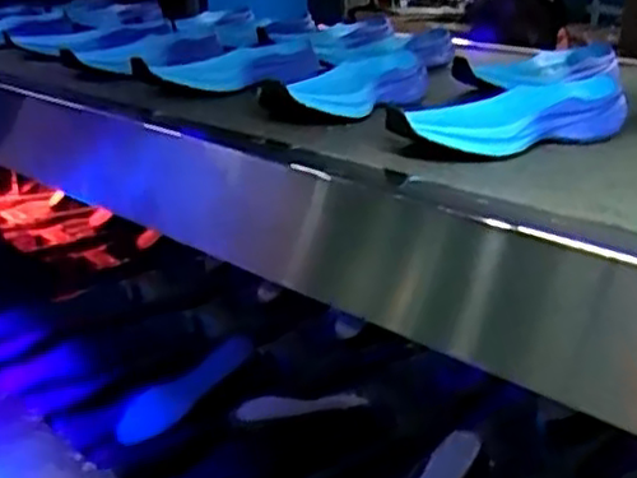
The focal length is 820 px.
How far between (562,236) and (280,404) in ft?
2.207

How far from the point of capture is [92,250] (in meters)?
1.746

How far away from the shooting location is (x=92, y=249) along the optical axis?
5.767 feet

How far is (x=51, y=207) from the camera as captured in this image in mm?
1947

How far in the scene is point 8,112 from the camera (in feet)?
3.075

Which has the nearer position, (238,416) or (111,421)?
(238,416)

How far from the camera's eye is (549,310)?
84.3 centimetres

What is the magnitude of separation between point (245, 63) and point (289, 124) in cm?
21.0

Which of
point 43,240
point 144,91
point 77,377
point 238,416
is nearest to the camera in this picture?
point 144,91

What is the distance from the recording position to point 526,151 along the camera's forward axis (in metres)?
0.657

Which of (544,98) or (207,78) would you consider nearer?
(544,98)

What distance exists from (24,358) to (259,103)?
704 millimetres

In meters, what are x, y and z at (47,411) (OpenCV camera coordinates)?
(-0.387, 0.246, 1.187)

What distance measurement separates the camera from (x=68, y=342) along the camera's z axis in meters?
1.258

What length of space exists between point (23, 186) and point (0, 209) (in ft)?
0.290

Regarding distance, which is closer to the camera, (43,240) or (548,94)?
(548,94)

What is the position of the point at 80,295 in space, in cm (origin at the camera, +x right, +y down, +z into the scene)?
(-45.2, 10.7, 157.5)

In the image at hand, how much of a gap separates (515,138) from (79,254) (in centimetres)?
126.7

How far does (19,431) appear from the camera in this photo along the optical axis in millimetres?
1030

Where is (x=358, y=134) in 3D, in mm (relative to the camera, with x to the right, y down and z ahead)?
(37, -95, 742)

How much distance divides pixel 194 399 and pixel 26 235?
3.055ft

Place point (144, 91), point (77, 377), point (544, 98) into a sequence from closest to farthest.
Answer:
point (544, 98)
point (144, 91)
point (77, 377)

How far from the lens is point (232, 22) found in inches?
57.85
